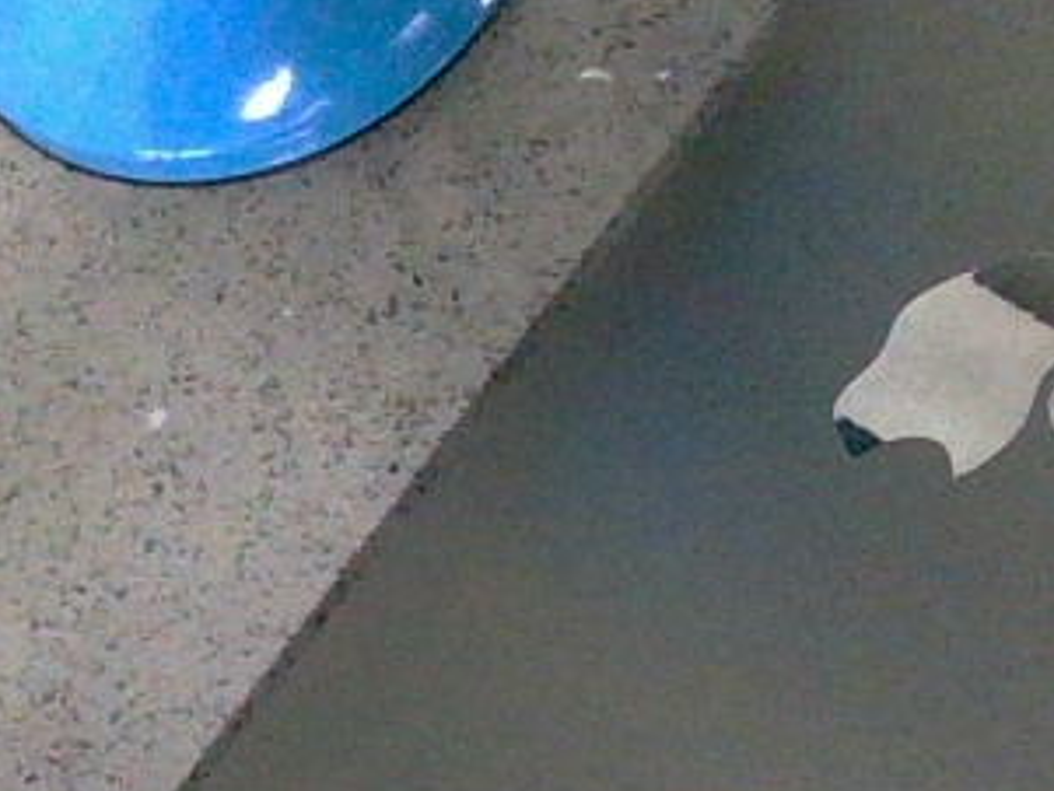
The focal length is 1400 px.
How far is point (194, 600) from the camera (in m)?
0.266
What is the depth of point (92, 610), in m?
0.271
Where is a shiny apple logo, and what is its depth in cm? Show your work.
Location: (975, 362)
Endpoints: (951, 278), (996, 458)
Size in pixels = sqrt((996 - 951)^2 + (458 - 278)^2) = 186 px
Physical size: about 3.3 cm
Distance from the camera = focal length * physical size / size in pixels = 1400 * 3.3 / 186 = 24.8 cm
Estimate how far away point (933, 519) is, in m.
0.229
